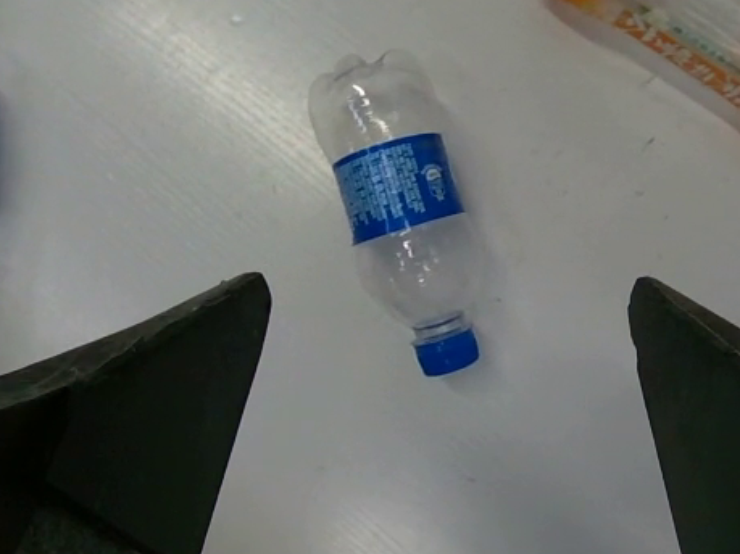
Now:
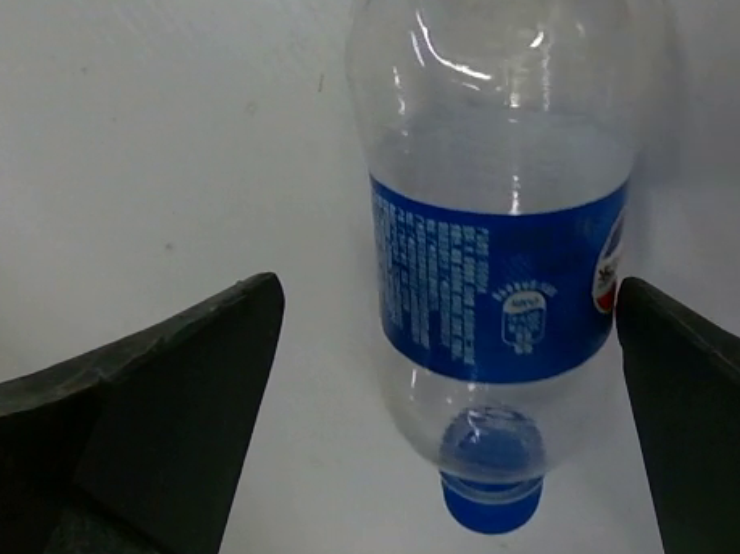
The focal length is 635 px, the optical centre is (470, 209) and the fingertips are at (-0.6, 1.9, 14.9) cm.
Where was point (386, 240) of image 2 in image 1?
[357, 192]
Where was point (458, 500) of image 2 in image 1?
[427, 349]
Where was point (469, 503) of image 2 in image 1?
[434, 345]
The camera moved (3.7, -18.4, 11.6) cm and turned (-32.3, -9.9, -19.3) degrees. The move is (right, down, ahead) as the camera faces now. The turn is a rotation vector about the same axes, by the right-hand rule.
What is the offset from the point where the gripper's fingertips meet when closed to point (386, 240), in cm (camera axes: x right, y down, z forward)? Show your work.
Match in image 1: (357, 192)
Lens distortion: small
Without the rotation = (357, 192) rotated by (32.3, 9.9, 19.3) degrees = (541, -233)
Parallax in y = -233 − 240 = -473 px
Pixels from centre = -233 − 209 = -442 px
Depth = (focal length × move down − pixels from centre × move ahead) ÷ parallax = (635 × (-18.4) − (-442) × 11.6) ÷ (-473) = (-11684 − (-5127.2)) ÷ (-473) = -6556.8 ÷ (-473) = 13.9 cm
Right of the camera = (x − centre x) × depth ÷ focal length = (386 − 470) × 13.9 ÷ 635 = -1.8 cm
Down from the camera = (y − centre y) × depth ÷ focal length = (240 − 209) × 13.9 ÷ 635 = 0.7 cm
From the fingertips = (right, down, depth) − fingertips = (-1.8, 0.7, 13.9) − (-0.6, 1.9, 14.9) = (-1.2, -1.2, -1.0) cm
Is that point where the fingertips would close? maybe
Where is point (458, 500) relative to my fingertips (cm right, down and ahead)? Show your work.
Match in image 1: (427, 349)
Lens distortion: small
Without the rotation = (427, 349) rotated by (32.3, 9.9, 19.3) degrees = (556, -18)
Parallax in y = -18 − 500 = -518 px
Pixels from centre = -18 − 209 = -227 px
Depth = (focal length × move down − pixels from centre × move ahead) ÷ parallax = (635 × (-18.4) − (-227) × 11.6) ÷ (-518) = (-11684 − (-2633.2)) ÷ (-518) = -9050.8 ÷ (-518) = 17.5 cm
Right of the camera = (x − centre x) × depth ÷ focal length = (458 − 470) × 17.5 ÷ 635 = -0.3 cm
Down from the camera = (y − centre y) × depth ÷ focal length = (500 − 209) × 17.5 ÷ 635 = 8.0 cm
From the fingertips = (right, down, depth) − fingertips = (-0.3, 8.0, 17.5) − (-0.6, 1.9, 14.9) = (0.3, 6.1, 2.6) cm
Is that point where the fingertips would close? no
